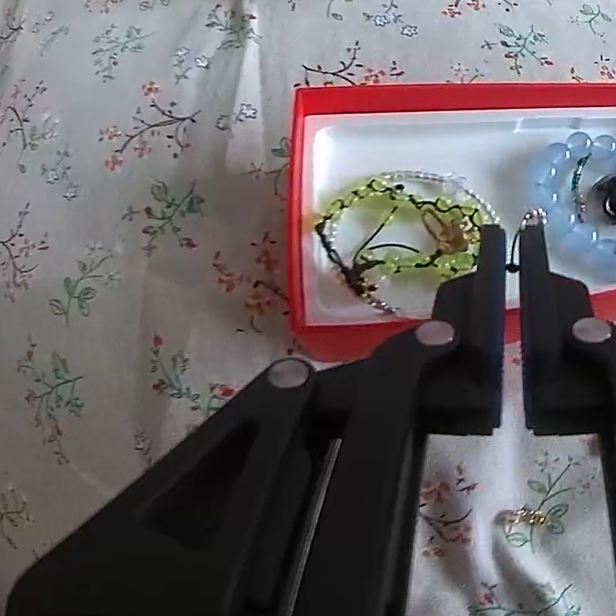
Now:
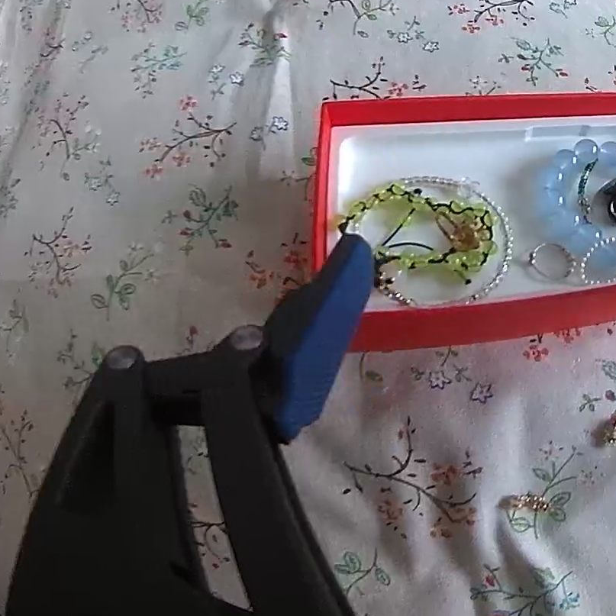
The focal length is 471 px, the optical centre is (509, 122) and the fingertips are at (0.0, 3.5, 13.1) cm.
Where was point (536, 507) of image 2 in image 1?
[532, 521]
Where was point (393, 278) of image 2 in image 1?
[377, 285]
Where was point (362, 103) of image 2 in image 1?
[337, 90]
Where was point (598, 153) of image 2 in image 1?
[592, 146]
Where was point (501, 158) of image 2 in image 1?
[489, 151]
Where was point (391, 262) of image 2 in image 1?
[375, 267]
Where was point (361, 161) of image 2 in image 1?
[337, 153]
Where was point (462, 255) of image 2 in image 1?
[450, 258]
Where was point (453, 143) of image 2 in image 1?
[435, 134]
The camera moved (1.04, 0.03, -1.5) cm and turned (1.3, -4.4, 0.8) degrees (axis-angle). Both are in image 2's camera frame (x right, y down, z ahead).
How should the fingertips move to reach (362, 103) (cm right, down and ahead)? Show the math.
Same point in image 1: (337, 90)
Lens distortion: too large to triangulate
Depth by eye ≈ 19.1 cm
Right of the camera = (x − centre x) × depth / focal length = (362 − 509) × 19.1 / 471 = -6.0 cm
Down from the camera = (y − centre y) × depth / focal length = (103 − 122) × 19.1 / 471 = -0.8 cm
From the fingertips = (right, down, depth) − fingertips = (-6.0, -0.8, 19.1) − (0.0, 3.5, 13.1) = (-6.0, -4.3, 6.0) cm
If I closed now, would that point be between the fingertips? no
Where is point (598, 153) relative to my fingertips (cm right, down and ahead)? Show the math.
Same point in image 1: (592, 146)
Lens distortion: small
Without the rotation = (592, 146) rotated by (-1.3, 4.4, -0.8) degrees = (630, 156)
Parallax in x = 630 − 598 = 32 px
Pixels from centre = 630 − 509 = 121 px
Depth = (focal length × move right − pixels from centre × move ahead) / parallax = (471 × 1.04 − 121 × (-1.5)) / 32 = (489.84 − (-181.5)) / 32 = 671.34 / 32 = 21.0 cm
Right of the camera = (x − centre x) × depth / focal length = (598 − 509) × 21.0 / 471 = 4.0 cm
Down from the camera = (y − centre y) × depth / focal length = (153 − 122) × 21.0 / 471 = 1.4 cm
From the fingertips = (right, down, depth) − fingertips = (4.0, 1.4, 21.0) − (0.0, 3.5, 13.1) = (4.0, -2.1, 7.9) cm
If I closed now, would that point be between the fingertips? no
